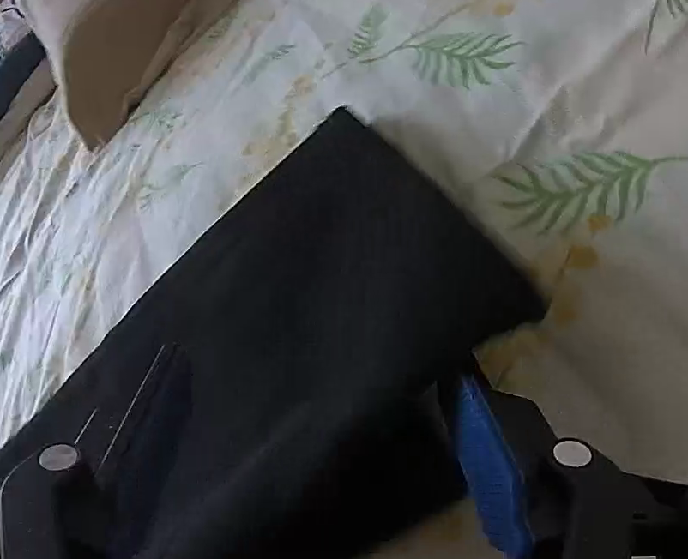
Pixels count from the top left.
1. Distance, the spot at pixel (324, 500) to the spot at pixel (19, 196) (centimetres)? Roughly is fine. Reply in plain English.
The estimated distance from the spot at pixel (19, 196) to the spot at pixel (324, 500) is 57 centimetres.
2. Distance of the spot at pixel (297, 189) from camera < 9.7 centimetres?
no
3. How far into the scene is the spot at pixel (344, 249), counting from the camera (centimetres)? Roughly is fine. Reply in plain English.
The spot at pixel (344, 249) lies at roughly 18 centimetres from the camera.
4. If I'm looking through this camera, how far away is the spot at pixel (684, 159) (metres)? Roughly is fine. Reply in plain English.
The camera is separated from the spot at pixel (684, 159) by 0.14 metres.
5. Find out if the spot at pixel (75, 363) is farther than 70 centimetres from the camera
no
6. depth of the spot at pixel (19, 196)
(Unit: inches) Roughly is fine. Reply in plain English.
The estimated depth of the spot at pixel (19, 196) from the camera is 21 inches.
